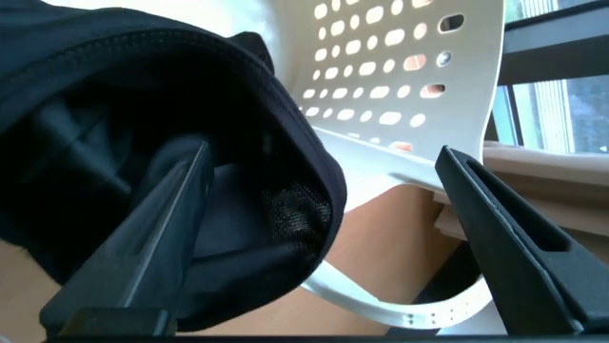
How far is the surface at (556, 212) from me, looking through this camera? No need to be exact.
56 cm
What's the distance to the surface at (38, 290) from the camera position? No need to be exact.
33 cm
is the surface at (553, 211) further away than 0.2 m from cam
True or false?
true
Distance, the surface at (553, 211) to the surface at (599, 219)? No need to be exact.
6 cm
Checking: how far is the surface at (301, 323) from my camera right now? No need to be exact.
51 cm
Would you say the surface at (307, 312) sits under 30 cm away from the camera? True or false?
false
